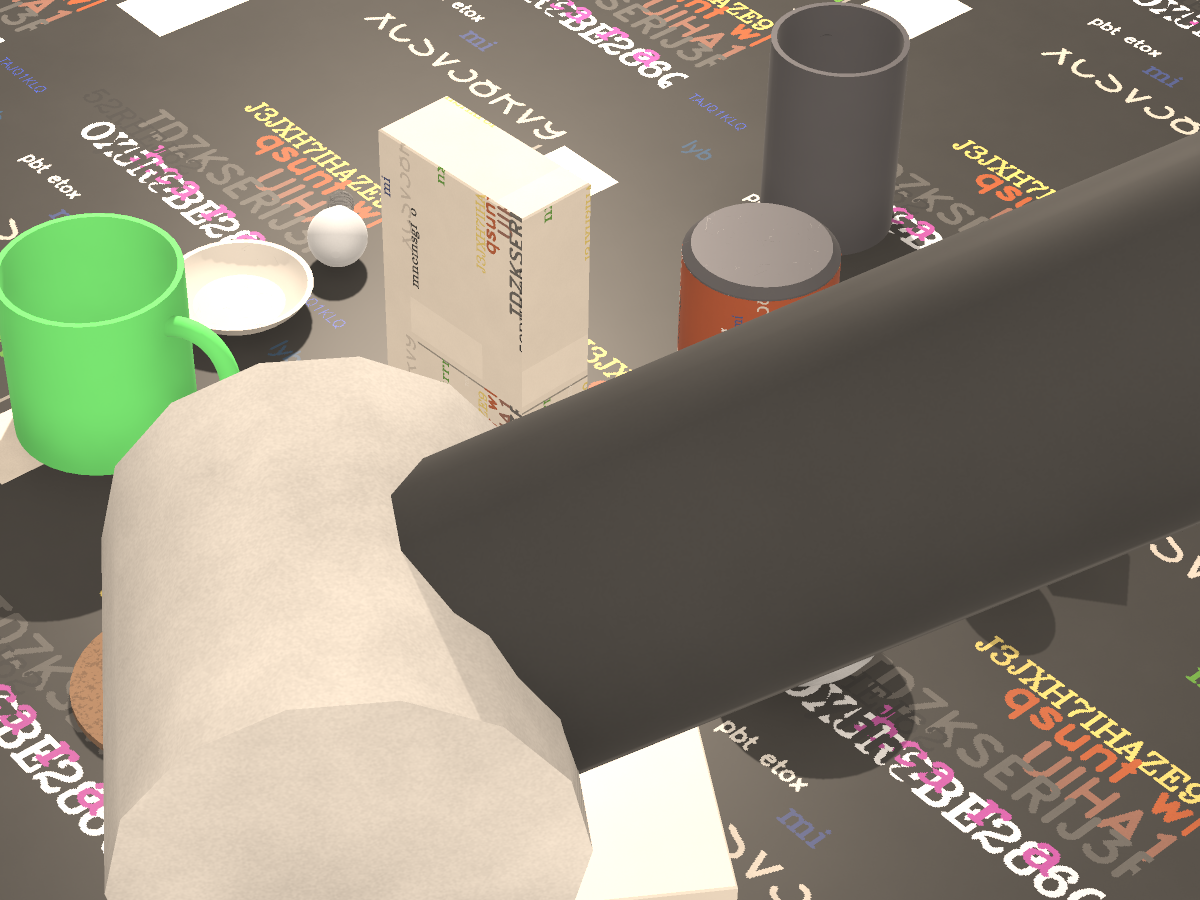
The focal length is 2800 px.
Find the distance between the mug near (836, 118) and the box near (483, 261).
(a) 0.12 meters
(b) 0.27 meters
(b)
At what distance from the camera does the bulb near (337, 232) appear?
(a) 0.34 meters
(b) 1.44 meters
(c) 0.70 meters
(b)
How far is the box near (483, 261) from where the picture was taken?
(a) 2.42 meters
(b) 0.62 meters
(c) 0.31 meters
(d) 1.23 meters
(d)
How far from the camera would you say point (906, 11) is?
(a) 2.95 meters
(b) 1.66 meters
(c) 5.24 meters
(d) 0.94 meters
(b)
